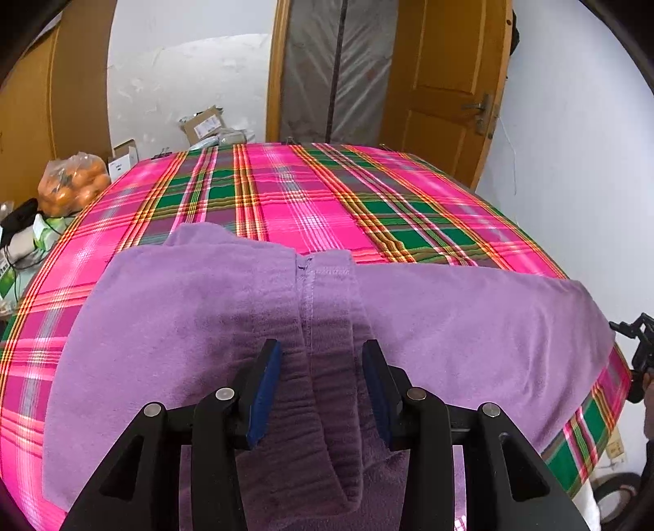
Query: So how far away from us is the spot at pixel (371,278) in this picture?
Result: Maybe 17.9 cm.
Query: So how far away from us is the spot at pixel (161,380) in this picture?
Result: Maybe 10.2 cm.
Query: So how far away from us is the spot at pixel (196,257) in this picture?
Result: Maybe 16.1 cm.
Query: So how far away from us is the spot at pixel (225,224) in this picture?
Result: Maybe 25.1 cm.
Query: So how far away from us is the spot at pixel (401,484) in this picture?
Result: Maybe 9.1 cm.
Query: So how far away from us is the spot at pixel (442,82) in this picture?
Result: Maybe 86.3 cm.
